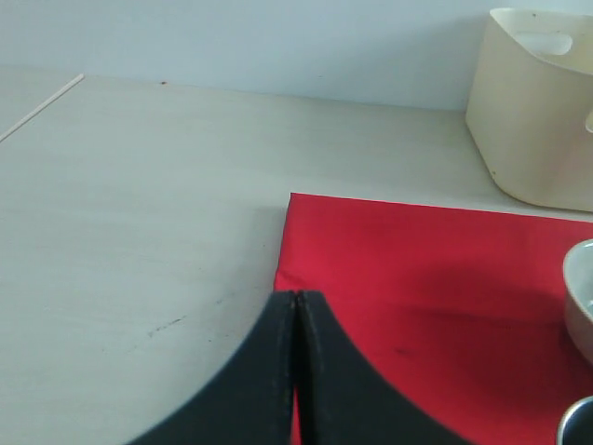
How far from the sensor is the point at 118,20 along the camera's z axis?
24.64 inches

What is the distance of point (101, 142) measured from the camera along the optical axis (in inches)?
20.68

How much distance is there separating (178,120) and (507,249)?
16.13 inches

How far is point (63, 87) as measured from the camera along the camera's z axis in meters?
0.64

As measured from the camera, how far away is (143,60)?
65.7cm

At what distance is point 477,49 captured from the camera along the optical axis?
611 millimetres

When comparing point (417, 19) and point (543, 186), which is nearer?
point (543, 186)

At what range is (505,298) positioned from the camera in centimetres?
35.3

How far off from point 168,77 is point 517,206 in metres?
0.50

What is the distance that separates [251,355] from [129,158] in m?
0.46

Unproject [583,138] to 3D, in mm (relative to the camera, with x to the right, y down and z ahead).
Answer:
(259, -76, 417)

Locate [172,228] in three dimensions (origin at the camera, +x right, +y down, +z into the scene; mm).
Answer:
(-111, 5, 411)

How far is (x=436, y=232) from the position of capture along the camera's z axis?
0.41 m

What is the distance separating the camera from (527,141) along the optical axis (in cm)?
44.8

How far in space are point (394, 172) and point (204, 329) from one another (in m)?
0.29

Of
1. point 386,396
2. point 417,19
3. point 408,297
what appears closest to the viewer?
point 386,396

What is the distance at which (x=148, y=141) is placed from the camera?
53.4 centimetres

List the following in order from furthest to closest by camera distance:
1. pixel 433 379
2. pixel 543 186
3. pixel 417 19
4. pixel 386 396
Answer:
1. pixel 417 19
2. pixel 543 186
3. pixel 433 379
4. pixel 386 396

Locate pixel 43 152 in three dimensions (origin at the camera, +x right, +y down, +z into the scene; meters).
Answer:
(-0.277, -0.077, 0.501)

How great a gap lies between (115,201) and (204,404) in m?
0.41

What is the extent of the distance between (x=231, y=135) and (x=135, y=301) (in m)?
0.28

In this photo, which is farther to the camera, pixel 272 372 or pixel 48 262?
pixel 48 262

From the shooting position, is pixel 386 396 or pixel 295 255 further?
pixel 295 255
